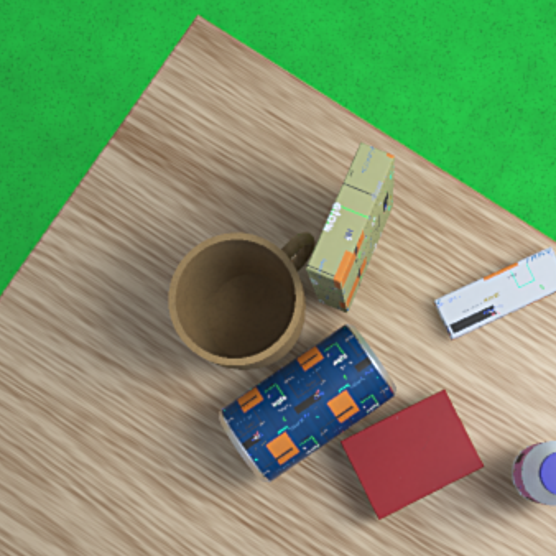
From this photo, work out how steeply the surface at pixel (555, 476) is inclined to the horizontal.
0 deg
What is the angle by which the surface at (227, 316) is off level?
0 deg
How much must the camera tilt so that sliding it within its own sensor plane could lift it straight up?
80 deg
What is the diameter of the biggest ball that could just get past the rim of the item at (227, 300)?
8 centimetres
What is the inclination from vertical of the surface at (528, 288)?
90 deg
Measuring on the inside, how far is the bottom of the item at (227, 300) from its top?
10 centimetres
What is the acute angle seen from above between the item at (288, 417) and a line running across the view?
34 deg
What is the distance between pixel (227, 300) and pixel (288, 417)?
13 centimetres
